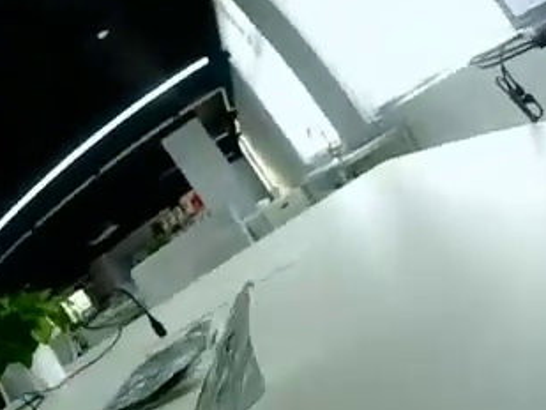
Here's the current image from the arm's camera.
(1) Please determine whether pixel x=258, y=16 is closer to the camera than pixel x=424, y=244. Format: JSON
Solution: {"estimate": false}
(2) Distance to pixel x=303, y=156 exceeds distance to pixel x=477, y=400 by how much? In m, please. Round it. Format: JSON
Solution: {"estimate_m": 4.0}
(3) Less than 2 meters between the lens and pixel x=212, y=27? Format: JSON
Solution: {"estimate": false}
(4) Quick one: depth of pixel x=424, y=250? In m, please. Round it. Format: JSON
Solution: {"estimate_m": 0.3}
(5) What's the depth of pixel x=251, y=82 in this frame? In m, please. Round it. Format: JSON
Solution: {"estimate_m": 4.2}
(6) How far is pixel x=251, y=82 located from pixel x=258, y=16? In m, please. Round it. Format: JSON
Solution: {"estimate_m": 1.7}
